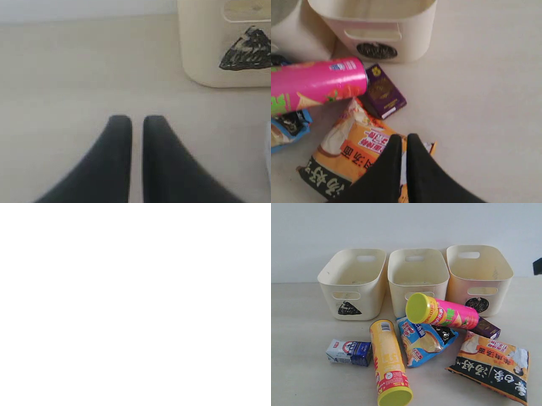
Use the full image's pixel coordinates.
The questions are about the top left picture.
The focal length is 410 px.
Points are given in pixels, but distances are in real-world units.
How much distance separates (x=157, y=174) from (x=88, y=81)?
442 millimetres

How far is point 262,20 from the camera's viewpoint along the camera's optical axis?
0.430 metres

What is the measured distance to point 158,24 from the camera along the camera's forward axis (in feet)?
2.123

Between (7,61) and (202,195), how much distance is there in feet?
1.774

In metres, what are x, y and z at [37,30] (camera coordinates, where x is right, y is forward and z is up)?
(-0.159, 0.658, 0.114)

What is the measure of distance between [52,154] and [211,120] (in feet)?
0.548

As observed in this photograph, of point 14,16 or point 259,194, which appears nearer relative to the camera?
point 259,194

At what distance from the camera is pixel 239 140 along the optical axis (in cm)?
41.3

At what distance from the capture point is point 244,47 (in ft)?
1.458

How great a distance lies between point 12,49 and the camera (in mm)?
607

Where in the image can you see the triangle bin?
[253,0]

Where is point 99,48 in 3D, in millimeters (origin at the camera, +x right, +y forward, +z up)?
(-53, 595, 78)

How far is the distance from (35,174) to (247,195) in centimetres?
19.0

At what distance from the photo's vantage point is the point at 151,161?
3.61 inches

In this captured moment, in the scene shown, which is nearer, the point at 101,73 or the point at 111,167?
the point at 111,167

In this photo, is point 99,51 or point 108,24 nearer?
point 99,51

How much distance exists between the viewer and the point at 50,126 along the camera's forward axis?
45.1 centimetres

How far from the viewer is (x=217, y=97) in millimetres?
475
